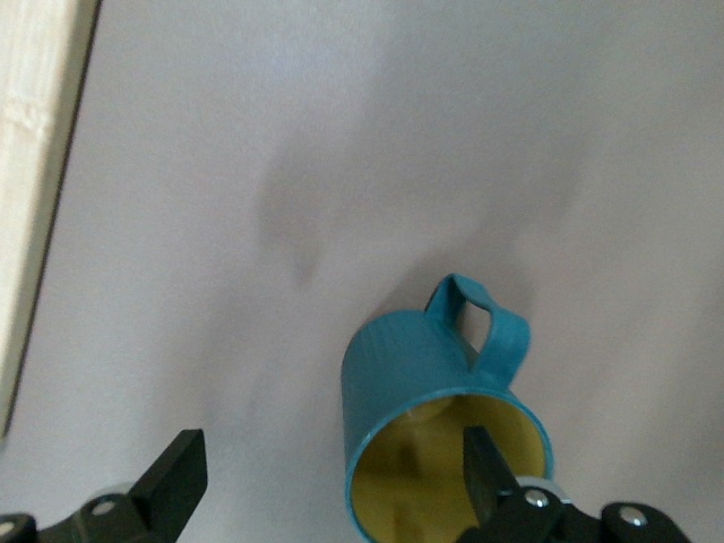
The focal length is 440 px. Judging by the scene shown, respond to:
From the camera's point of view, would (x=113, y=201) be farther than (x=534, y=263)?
No

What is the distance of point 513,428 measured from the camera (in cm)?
18.7

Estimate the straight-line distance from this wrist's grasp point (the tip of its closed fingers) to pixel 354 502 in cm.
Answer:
3.1

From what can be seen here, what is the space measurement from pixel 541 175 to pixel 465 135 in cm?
4.7

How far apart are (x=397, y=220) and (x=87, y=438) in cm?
21.0

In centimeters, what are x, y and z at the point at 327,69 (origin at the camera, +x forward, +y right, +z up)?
(20.9, -1.8, 9.8)

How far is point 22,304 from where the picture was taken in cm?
21.4

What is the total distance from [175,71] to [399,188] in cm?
12.1

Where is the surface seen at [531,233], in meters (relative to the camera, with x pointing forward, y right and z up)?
(0.240, 0.092, 0.022)

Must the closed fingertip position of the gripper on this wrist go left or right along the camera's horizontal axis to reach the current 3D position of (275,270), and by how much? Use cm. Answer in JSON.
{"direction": "left", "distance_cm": 3.6}

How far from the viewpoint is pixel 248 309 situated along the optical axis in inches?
9.26

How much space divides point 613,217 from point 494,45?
11.4cm

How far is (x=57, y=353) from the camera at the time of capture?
22.8 centimetres

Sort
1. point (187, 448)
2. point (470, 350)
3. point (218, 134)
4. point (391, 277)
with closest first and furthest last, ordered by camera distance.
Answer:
1. point (187, 448)
2. point (470, 350)
3. point (218, 134)
4. point (391, 277)

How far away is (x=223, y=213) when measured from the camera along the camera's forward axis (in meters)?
0.220

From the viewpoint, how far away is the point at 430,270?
23.9 cm

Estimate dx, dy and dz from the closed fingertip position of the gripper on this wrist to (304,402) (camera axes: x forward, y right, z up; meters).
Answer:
(0.088, -0.024, -0.014)

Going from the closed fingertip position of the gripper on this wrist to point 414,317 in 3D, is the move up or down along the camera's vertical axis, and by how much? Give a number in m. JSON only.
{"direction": "up", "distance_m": 0.037}

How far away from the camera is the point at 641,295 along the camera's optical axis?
0.839ft

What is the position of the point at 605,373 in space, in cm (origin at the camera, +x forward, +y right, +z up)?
(26.6, 14.8, -6.2)

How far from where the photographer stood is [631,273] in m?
0.252

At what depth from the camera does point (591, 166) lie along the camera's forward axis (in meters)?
0.233

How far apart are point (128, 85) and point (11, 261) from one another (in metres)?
0.099

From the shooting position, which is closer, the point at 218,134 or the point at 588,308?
the point at 218,134

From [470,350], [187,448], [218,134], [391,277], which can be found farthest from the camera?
[391,277]

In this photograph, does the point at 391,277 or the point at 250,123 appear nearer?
the point at 250,123

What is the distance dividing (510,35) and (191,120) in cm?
16.1
